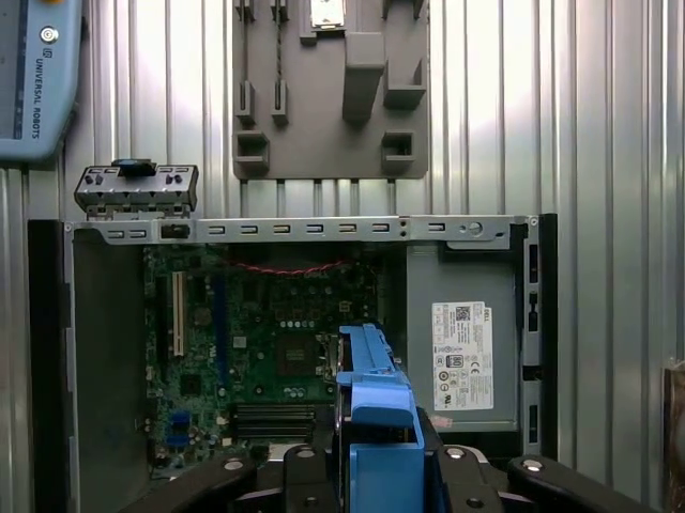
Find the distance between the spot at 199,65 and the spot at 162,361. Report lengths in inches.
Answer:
12.6
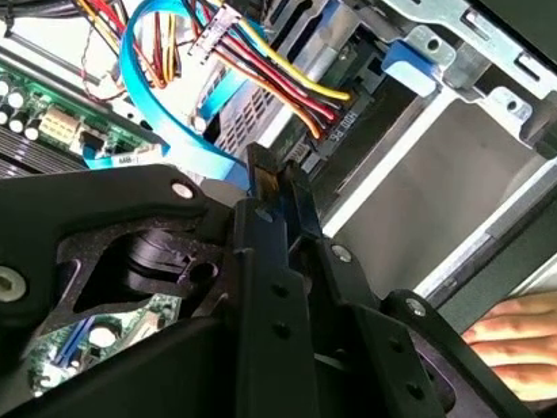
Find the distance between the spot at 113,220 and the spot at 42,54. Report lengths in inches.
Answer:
9.6
